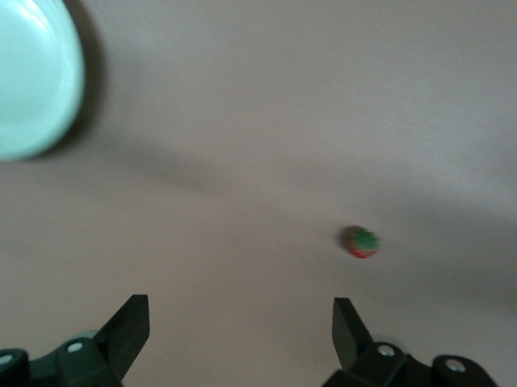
| sensor-to-pale mint-green plate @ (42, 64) distance | 304 millimeters |
| lateral and vertical end effector move to the pale mint-green plate | left by 204 millimeters / up by 179 millimeters |
